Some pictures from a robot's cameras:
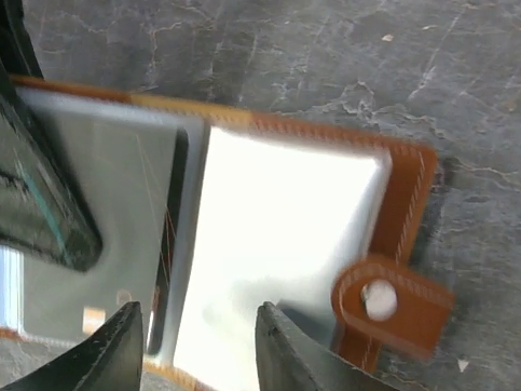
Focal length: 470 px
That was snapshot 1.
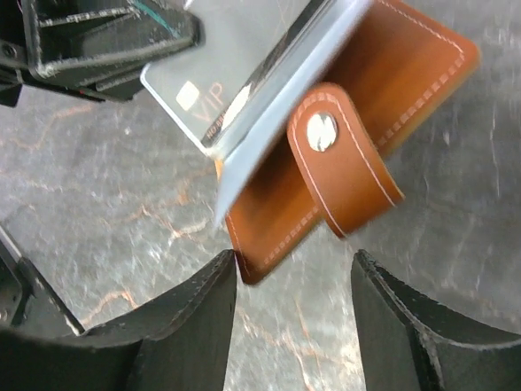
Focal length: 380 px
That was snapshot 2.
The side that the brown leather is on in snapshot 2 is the right.
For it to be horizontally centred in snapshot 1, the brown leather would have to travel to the left.
